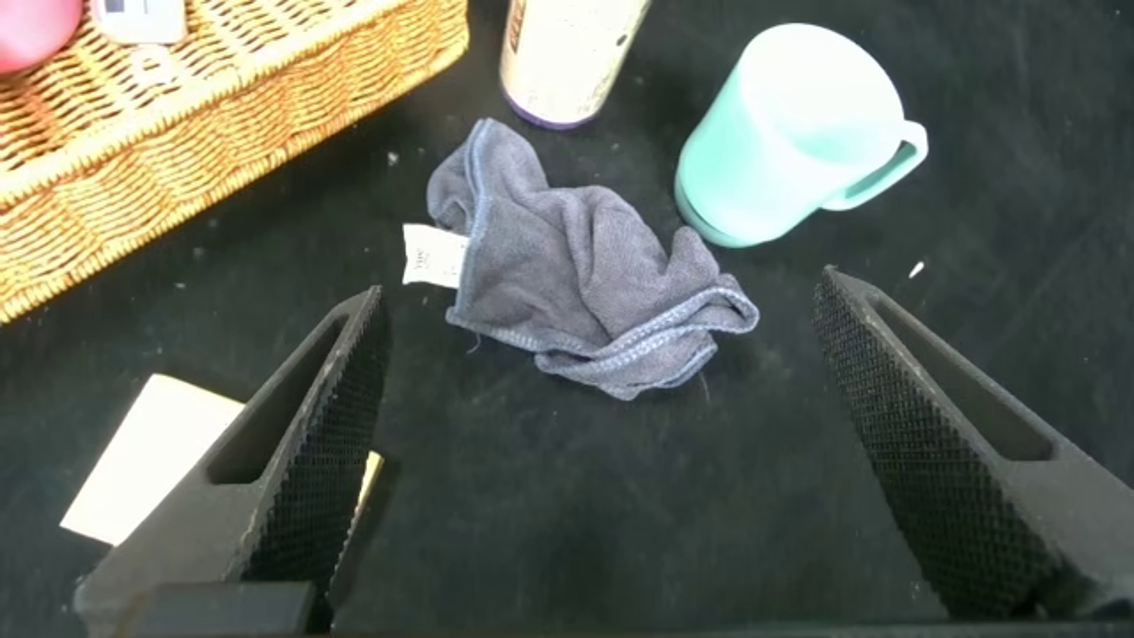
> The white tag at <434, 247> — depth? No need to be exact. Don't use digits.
Twenty-four centimetres
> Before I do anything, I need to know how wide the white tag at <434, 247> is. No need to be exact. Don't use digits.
Two centimetres
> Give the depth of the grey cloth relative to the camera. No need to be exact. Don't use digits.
Twenty-five centimetres
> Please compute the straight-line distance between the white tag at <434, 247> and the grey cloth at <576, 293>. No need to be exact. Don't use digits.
Six centimetres
